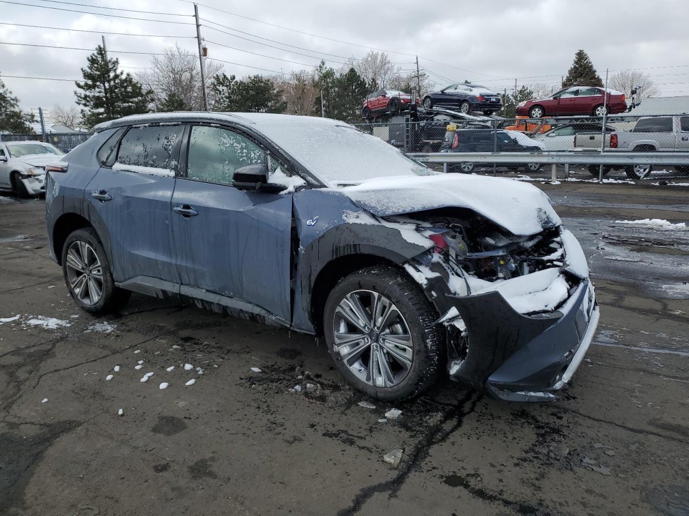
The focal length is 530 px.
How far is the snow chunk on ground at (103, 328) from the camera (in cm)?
457.4
